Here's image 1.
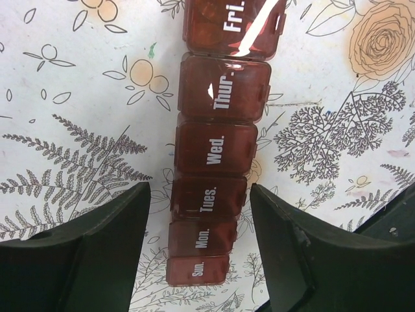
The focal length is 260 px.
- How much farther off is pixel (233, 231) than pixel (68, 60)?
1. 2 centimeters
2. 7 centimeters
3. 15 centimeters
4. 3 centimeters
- 4
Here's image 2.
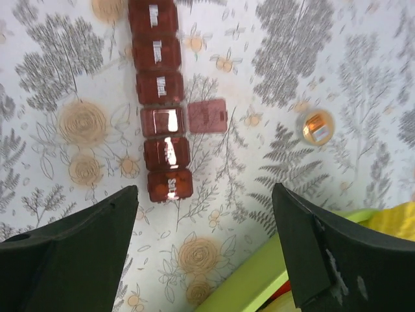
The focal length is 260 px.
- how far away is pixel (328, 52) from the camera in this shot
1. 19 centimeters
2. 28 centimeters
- 2
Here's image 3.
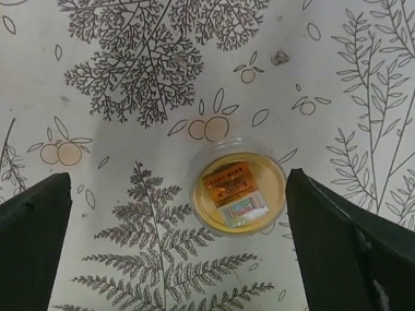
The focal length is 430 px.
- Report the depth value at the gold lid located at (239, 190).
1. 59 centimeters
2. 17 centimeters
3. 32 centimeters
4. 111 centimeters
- 2
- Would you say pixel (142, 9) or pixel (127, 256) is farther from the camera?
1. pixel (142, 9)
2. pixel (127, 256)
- 2
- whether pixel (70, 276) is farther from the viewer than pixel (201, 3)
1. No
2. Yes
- 2
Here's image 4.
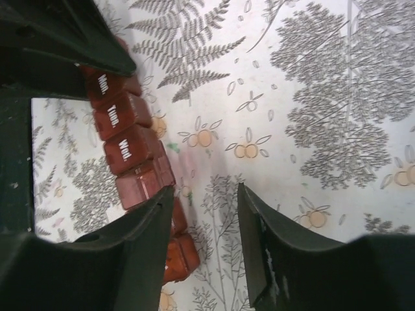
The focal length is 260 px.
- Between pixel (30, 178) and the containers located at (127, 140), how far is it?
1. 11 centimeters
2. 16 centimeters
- 2
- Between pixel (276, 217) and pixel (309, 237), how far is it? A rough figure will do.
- 2 centimeters
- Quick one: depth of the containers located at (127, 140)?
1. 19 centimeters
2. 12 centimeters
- 1
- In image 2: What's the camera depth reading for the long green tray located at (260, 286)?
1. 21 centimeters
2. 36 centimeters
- 1
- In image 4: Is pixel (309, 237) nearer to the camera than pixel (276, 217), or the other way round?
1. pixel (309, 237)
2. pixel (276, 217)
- 1
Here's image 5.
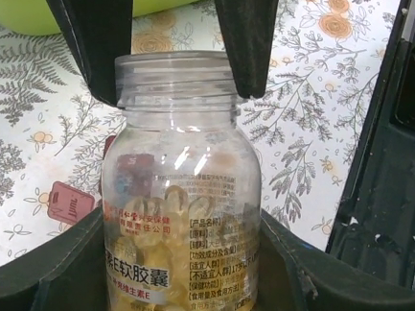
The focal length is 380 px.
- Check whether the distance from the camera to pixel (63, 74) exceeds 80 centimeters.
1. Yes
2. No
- 2
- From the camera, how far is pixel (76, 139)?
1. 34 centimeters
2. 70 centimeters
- 1
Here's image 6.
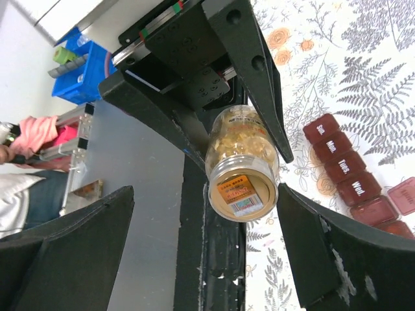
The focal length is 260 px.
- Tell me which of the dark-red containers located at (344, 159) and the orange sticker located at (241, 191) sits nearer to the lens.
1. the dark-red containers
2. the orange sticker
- 2
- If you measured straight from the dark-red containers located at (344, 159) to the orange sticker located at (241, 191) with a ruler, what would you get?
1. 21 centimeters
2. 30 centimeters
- 1
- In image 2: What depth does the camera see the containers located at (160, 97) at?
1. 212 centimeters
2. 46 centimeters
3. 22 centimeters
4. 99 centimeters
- 3
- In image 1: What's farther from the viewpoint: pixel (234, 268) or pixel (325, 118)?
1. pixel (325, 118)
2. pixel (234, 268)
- 2
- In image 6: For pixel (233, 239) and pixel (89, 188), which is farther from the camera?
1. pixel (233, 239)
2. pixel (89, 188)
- 2
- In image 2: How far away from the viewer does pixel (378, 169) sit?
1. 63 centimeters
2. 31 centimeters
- 2
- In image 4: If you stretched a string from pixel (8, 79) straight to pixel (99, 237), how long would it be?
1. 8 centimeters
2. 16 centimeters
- 2
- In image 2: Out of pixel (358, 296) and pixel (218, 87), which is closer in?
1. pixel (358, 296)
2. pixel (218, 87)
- 1
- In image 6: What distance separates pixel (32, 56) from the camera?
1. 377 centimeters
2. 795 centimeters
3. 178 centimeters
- 3
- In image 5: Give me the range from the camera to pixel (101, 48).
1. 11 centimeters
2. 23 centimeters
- 1
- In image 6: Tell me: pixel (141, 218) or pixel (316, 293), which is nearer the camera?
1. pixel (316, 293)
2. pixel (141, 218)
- 1
